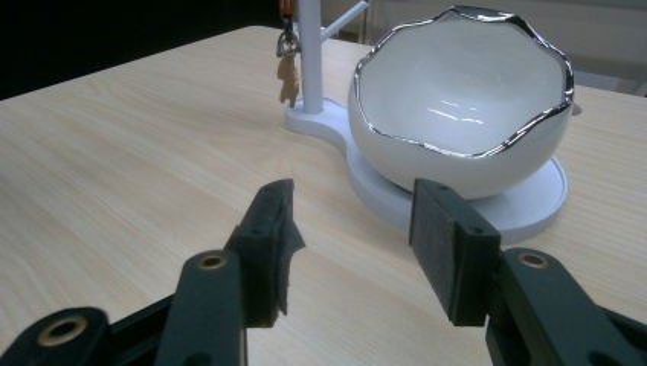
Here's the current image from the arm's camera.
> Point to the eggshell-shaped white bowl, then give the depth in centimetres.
<466, 98>, 25.2 centimeters
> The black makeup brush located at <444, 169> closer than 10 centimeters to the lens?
not in frame
